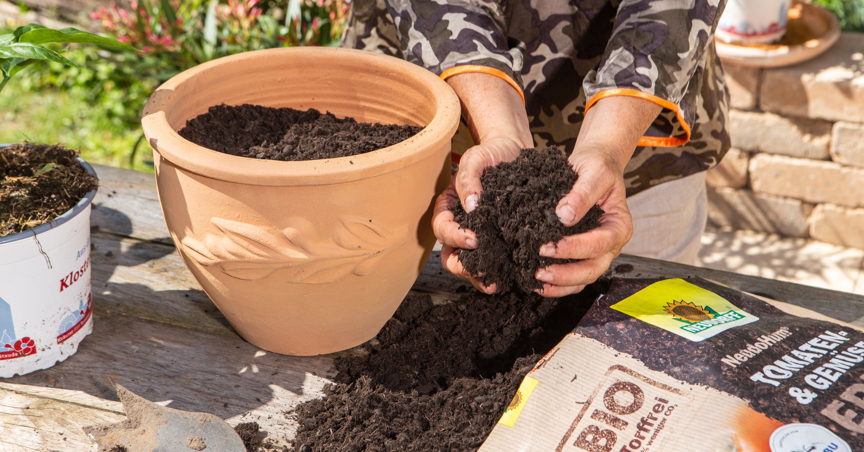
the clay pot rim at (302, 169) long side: 28.8 centimeters.
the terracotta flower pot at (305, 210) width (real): 30.2 centimeters.
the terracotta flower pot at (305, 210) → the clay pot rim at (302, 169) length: 4.1 centimeters.
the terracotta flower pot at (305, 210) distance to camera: 73.0 centimeters.
